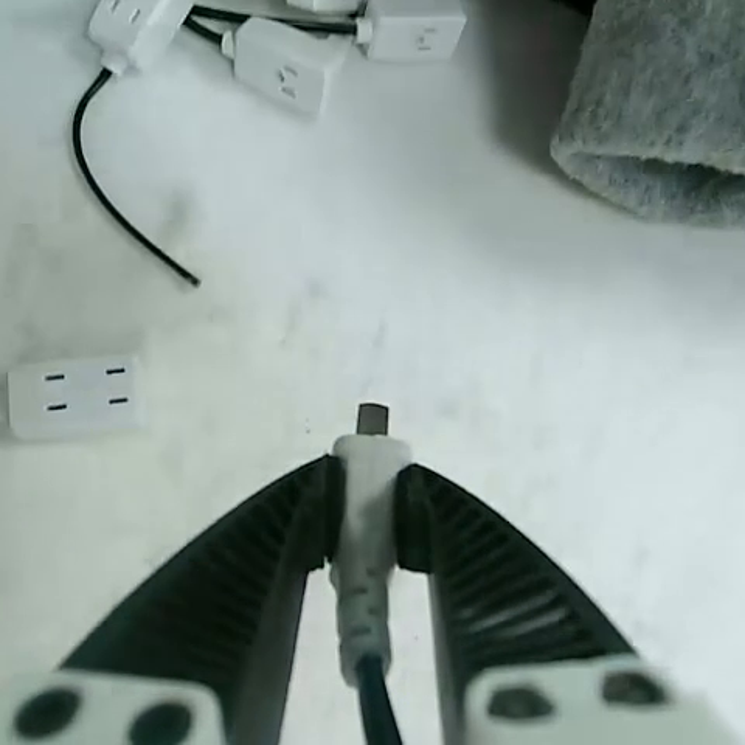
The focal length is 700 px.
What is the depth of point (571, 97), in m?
0.30
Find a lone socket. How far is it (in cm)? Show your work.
Position in the image: (73, 395)
Opposite edges: (68, 360), (75, 436)
Apparent span = sqrt((75 - 68)^2 + (436 - 360)^2) = 76 px
Real span ≈ 3.0 cm
Distance from the camera = focal length * real span / apparent span = 700 * 3.0 / 76 = 27.6 cm
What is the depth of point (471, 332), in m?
0.33
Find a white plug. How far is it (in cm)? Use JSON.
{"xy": [365, 520], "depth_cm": 13.0}
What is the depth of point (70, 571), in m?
0.26
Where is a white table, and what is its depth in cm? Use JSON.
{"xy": [634, 388], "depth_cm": 34.0}
